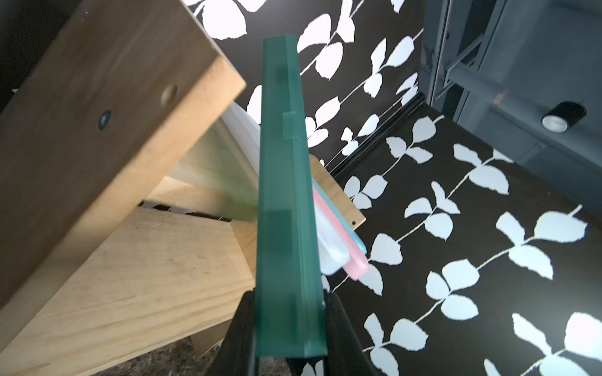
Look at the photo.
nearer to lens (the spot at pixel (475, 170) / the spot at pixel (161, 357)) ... the spot at pixel (161, 357)
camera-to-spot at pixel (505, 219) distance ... 0.62 meters
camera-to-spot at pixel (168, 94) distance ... 0.08 meters
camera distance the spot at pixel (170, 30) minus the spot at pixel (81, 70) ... -0.04 meters
